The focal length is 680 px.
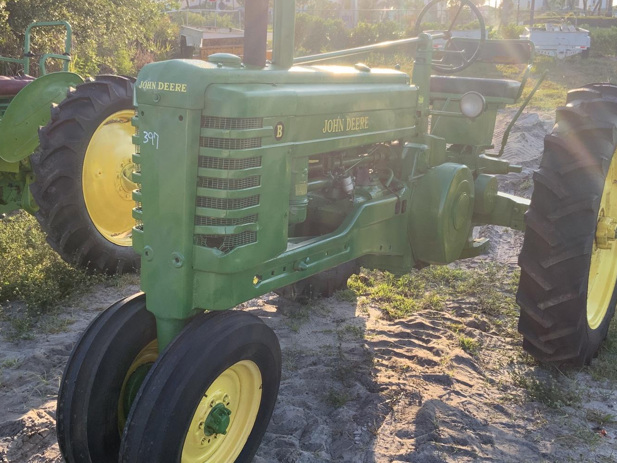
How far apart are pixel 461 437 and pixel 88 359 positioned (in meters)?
1.80

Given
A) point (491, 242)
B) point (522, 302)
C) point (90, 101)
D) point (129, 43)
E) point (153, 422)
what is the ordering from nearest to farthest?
1. point (153, 422)
2. point (522, 302)
3. point (90, 101)
4. point (491, 242)
5. point (129, 43)

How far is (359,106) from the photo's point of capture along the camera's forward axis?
11.1ft

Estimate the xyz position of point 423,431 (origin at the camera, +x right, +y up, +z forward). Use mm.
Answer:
(560, -976, 3333)

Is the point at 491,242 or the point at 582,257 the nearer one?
the point at 582,257

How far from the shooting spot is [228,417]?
2.67 m

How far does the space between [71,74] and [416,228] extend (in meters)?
3.29

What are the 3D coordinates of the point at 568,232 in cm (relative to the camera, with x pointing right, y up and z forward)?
(140, -1, 371)

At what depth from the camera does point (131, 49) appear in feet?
63.2

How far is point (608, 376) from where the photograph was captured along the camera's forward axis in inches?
155

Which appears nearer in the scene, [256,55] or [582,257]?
[256,55]

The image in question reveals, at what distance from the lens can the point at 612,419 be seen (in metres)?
3.49

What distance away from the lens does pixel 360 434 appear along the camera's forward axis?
10.8ft

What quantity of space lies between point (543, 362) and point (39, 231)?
444 centimetres

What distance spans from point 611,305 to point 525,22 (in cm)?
5141

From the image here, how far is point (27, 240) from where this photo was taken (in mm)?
5925

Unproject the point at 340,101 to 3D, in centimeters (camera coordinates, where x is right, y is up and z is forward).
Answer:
(15, 61, 320)

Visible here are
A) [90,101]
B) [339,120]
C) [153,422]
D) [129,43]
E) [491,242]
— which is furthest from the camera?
[129,43]

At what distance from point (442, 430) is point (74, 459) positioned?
68.3 inches

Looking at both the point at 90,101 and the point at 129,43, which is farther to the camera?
the point at 129,43

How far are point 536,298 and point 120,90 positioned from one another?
339 centimetres

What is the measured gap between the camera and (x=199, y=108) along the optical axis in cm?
252

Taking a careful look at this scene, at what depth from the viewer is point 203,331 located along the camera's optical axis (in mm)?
2524
